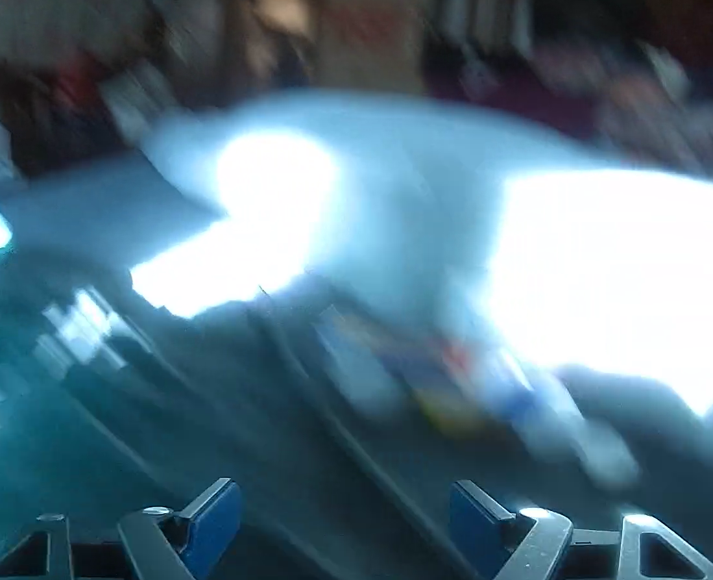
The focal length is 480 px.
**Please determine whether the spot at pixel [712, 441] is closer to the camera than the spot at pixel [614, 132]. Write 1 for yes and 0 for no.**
1

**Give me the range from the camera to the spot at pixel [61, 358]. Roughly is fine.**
~0.4 m

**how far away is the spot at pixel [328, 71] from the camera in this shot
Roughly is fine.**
~1.7 m

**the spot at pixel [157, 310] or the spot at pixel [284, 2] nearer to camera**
the spot at pixel [157, 310]

